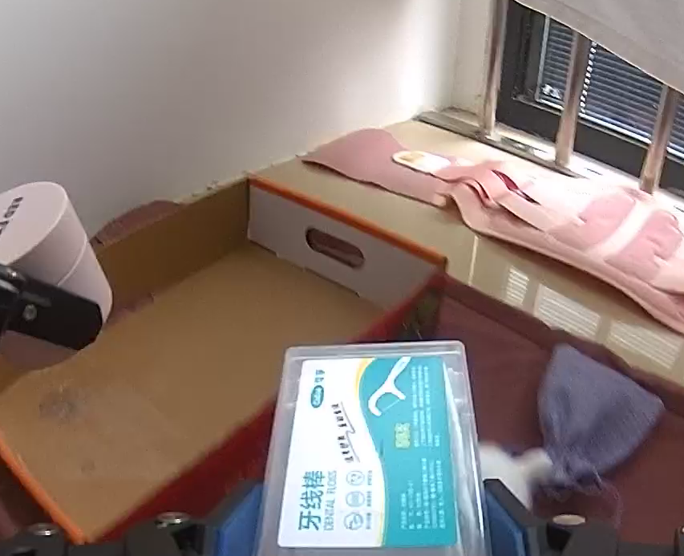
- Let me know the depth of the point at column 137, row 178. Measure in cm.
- around 64.1 cm
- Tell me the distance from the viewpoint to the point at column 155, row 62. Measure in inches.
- around 23.3 in
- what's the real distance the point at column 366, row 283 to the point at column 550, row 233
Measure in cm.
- around 22.9 cm
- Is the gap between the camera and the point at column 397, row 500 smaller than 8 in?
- yes
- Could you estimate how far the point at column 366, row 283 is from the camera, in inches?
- around 20.0 in
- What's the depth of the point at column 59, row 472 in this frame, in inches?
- around 14.1 in
